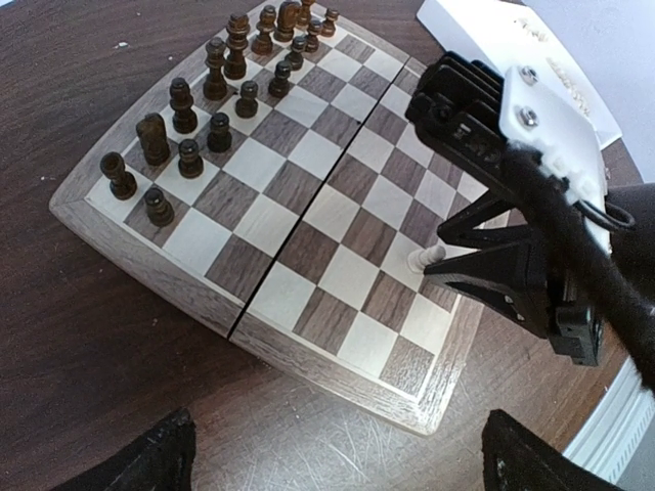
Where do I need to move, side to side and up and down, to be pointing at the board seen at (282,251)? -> left by 3.4 cm, then up by 0.7 cm
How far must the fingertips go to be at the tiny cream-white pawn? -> about 14.5 cm
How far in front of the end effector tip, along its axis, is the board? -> about 11.9 cm
